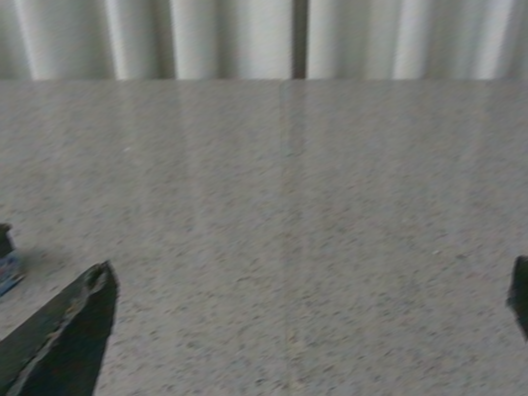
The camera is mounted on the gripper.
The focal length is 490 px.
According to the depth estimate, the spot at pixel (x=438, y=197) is 0.42 metres from the camera.
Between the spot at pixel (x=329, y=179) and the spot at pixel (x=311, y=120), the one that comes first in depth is the spot at pixel (x=329, y=179).
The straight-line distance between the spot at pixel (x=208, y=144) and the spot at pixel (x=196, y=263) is 0.17 metres.
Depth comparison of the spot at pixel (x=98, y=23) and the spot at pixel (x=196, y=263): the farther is the spot at pixel (x=98, y=23).
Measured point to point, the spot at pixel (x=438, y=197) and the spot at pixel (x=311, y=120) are 0.18 metres apart.
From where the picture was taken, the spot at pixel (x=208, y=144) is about 0.49 metres away.
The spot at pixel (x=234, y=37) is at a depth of 0.66 metres.
